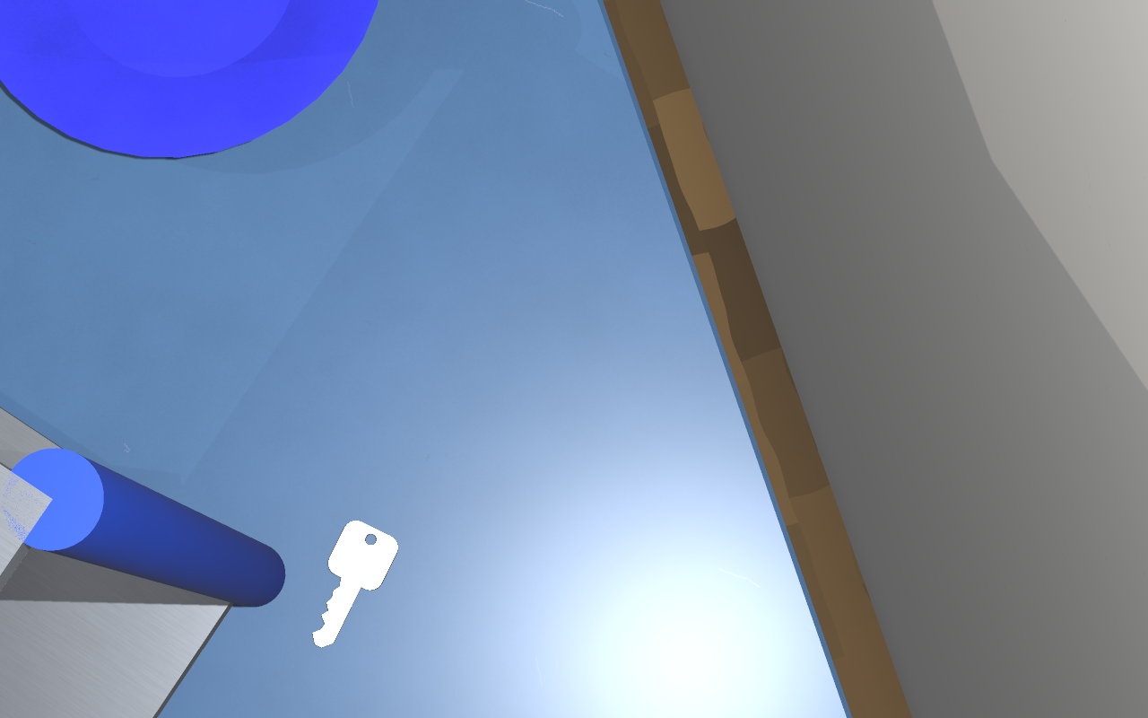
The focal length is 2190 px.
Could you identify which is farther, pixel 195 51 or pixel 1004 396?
pixel 1004 396

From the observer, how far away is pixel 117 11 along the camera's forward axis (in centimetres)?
77.1

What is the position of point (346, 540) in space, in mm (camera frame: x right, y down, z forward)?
(-77, 61, 742)

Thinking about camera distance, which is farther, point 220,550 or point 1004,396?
point 1004,396

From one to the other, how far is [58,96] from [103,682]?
200mm

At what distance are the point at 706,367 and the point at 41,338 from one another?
9.03 inches

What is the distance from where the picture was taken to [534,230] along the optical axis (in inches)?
29.97

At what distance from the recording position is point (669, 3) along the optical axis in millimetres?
1634

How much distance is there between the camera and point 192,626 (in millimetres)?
733

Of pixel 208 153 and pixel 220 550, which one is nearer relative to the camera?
pixel 220 550

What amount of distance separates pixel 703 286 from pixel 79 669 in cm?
96.7

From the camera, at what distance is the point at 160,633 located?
73.3 cm

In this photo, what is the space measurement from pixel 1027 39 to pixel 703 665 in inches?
9.66

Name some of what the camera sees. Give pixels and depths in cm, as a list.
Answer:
- key [354,573]: 74.1 cm

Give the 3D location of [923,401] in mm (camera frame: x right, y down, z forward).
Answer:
(186, 23, 1168)

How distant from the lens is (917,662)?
4.884 ft

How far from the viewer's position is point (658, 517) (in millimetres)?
746

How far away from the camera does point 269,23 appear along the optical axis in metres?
0.770
